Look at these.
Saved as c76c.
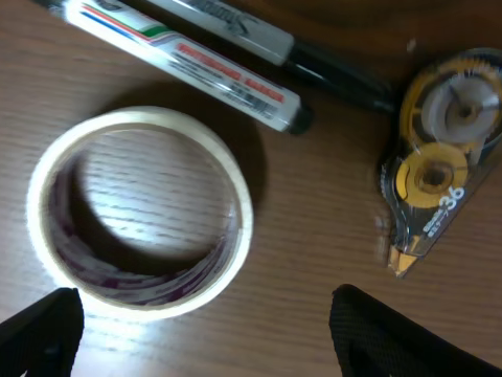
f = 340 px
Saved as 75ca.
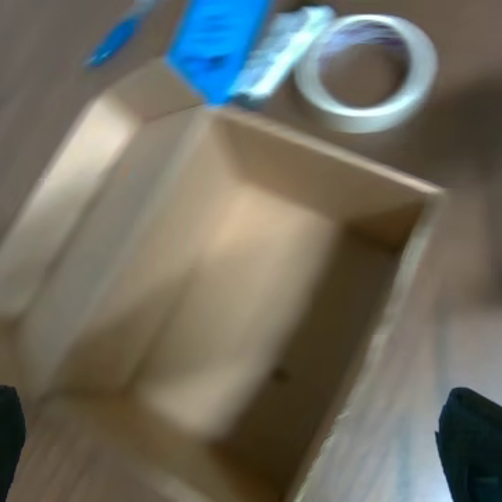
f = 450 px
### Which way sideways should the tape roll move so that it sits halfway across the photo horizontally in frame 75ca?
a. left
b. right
a.

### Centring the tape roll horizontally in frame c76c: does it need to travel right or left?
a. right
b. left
a.

